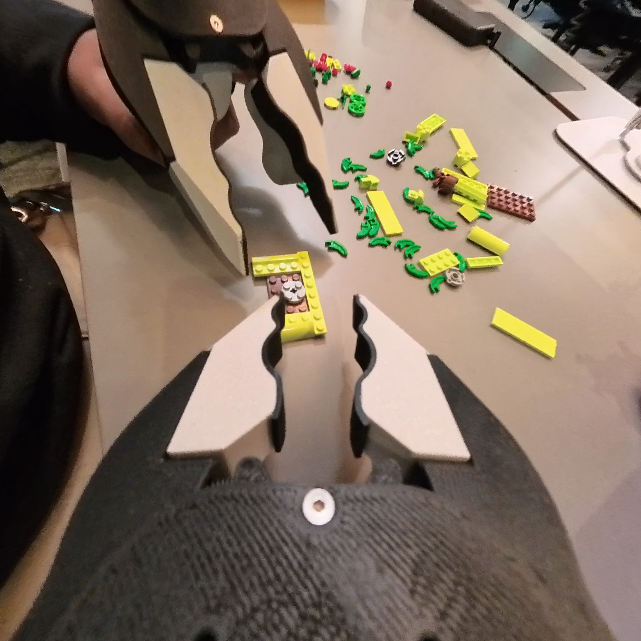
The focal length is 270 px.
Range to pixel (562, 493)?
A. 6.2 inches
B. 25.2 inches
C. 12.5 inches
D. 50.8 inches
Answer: A.
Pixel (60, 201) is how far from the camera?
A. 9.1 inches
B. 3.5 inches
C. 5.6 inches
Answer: A.
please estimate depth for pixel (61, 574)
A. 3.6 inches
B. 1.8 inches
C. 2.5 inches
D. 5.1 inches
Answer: B.
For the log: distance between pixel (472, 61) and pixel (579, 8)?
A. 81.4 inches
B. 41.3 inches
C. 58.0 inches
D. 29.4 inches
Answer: C.
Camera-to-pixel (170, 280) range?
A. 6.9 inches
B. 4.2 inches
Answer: A.
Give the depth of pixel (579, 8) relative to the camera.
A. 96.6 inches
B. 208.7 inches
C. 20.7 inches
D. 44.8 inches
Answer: D.
